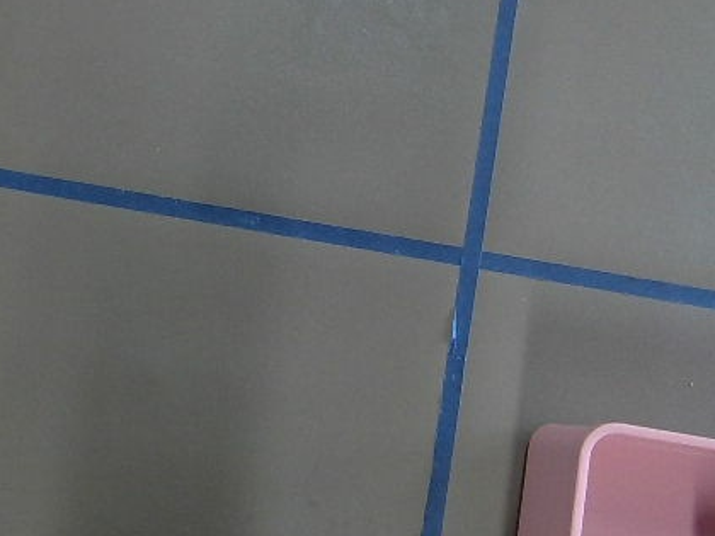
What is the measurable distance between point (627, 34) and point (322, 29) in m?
0.17

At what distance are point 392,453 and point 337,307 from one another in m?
0.08

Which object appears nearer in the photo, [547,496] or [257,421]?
[547,496]

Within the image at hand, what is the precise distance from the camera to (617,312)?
1.400 ft

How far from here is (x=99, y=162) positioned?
415 mm

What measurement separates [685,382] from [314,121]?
0.794ft

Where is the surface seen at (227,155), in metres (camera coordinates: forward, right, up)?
(0.420, -0.070, 0.061)

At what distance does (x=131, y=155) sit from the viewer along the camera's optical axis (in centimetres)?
41.7

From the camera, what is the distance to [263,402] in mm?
409

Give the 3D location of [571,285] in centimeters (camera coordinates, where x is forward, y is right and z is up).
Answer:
(42.6, 11.5, -0.9)

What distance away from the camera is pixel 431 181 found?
0.43m

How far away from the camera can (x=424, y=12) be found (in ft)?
1.43

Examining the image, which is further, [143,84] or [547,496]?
[143,84]

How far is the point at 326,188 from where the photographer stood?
42.2 centimetres

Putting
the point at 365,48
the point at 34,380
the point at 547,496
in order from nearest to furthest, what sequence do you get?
the point at 547,496
the point at 34,380
the point at 365,48

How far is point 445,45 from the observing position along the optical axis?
1.426ft

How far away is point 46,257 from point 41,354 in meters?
0.05

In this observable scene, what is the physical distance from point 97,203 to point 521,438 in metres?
0.25

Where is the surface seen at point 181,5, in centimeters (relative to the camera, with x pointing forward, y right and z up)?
(42.6, -9.8, 14.5)

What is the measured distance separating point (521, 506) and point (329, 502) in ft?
0.32

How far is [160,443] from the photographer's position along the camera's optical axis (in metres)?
0.40

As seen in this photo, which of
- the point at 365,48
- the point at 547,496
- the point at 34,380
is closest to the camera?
the point at 547,496

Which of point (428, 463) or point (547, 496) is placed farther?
point (428, 463)
